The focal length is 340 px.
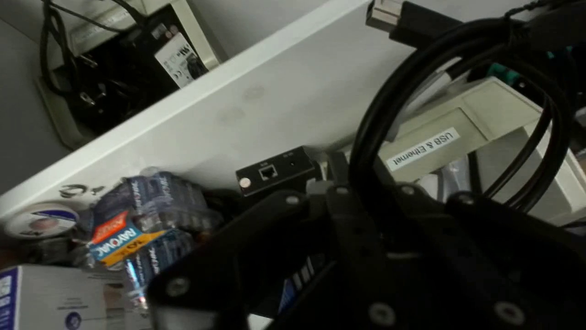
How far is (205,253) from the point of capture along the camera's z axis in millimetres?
91

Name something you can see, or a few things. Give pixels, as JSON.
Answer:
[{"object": "worktop", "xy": [293, 105]}, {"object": "cable", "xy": [381, 107]}, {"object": "black box", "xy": [280, 170]}, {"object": "bin", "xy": [499, 107]}]
